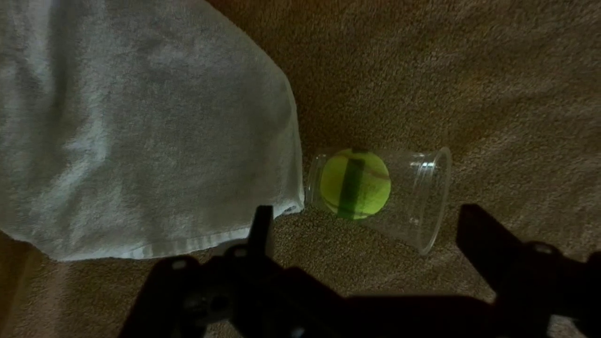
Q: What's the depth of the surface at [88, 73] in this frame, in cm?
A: 30.8
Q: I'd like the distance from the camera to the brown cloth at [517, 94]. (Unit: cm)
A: 32.3
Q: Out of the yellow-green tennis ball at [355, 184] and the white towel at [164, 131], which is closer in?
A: yellow-green tennis ball
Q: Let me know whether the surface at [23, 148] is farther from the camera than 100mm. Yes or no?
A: yes
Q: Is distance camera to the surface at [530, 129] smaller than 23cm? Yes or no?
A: no
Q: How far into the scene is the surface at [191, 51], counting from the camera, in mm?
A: 311
